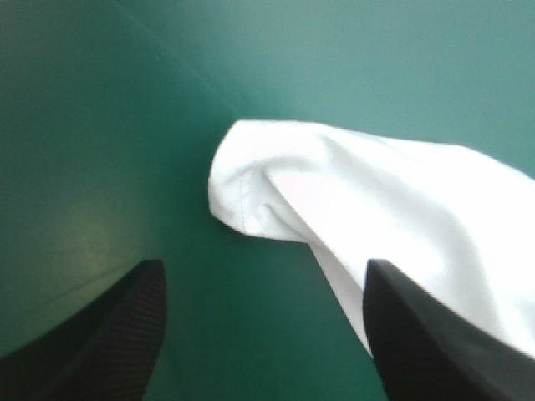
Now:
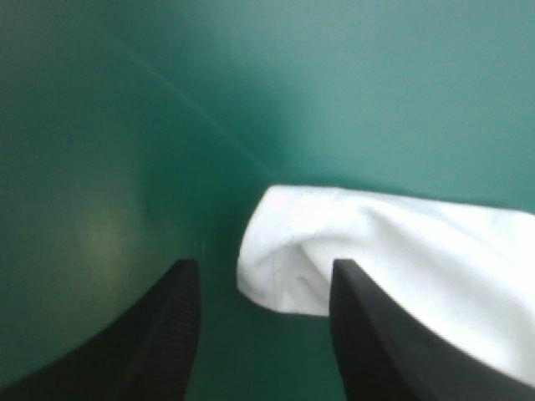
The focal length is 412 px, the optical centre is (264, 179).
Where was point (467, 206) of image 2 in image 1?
[409, 137]
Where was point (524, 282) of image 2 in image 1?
[459, 206]
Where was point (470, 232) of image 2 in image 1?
[411, 160]
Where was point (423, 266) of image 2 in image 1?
[371, 191]
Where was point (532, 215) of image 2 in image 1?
[465, 145]
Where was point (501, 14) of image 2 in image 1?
out of view
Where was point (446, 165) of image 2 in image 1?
[391, 100]
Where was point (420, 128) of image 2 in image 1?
[368, 66]
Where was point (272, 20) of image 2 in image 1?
out of view
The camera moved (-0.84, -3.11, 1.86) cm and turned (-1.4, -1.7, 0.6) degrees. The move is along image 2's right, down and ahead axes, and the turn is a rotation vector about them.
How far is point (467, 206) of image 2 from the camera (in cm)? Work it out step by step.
Match in image 1: (409, 137)
Lens distortion: small
Without the rotation = (409, 137) rotated by (1.4, 1.7, -0.6) degrees = (423, 125)
Parallax in y = 125 - 206 = -81 px
Pixels from centre = 125 - 179 = -54 px
Depth = (focal length * move down - pixels from centre * move ahead) / parallax = (412 * (-3.11) - (-54) * 1.86) / (-81) = (-1281.32 - (-100.44)) / (-81) = -1180.88 / (-81) = 14.6 cm
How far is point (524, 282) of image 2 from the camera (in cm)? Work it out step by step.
Match in image 1: (459, 206)
Lens distortion: small
Without the rotation = (459, 206) rotated by (1.4, 1.7, -0.6) degrees = (474, 194)
Parallax in y = 194 - 282 = -88 px
Pixels from centre = 194 - 179 = 15 px
Depth = (focal length * move down - pixels from centre * move ahead) / parallax = (412 * (-3.11) - 15 * 1.86) / (-88) = (-1281.32 - 27.9) / (-88) = -1309.22 / (-88) = 14.9 cm
